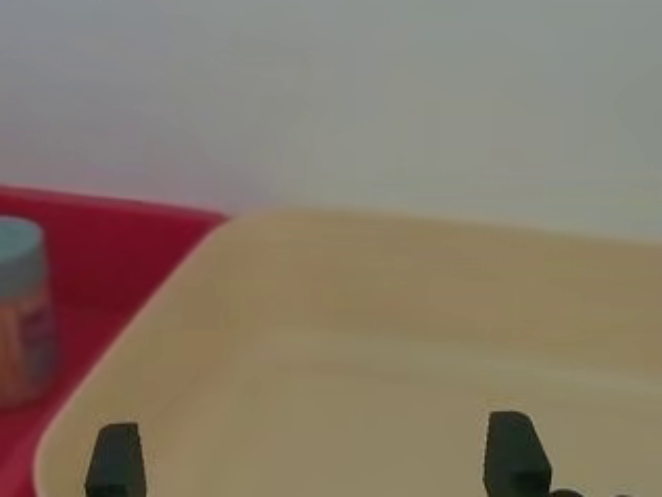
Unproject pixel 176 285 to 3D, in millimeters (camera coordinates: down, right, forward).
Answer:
(16, -66, 347)

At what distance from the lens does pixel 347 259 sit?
0.414 m

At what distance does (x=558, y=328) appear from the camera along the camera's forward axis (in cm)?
41.0

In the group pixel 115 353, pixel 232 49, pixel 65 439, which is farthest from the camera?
pixel 232 49

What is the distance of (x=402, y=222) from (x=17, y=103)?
8.63 inches

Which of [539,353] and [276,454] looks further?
[539,353]

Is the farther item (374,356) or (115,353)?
(374,356)

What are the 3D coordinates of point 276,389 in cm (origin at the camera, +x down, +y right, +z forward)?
(6.9, -2.7, 40.1)

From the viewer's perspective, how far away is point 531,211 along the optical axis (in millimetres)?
402

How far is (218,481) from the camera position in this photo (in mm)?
346

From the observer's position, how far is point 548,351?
414 mm

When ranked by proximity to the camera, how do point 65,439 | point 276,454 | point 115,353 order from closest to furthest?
point 65,439, point 115,353, point 276,454

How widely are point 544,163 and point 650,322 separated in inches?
3.62

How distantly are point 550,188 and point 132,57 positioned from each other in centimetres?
21.8

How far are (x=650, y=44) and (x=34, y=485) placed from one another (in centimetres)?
30.3

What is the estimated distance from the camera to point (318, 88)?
405mm

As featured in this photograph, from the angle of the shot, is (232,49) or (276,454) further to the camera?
(232,49)

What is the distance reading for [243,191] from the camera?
0.435 metres

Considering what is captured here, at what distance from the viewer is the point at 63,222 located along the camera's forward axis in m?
0.432

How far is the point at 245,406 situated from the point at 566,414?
0.493 ft

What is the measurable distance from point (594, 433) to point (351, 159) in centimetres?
17.2

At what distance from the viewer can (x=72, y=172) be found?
1.474 ft

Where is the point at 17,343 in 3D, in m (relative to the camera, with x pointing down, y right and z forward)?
(0.043, -0.142, 0.363)
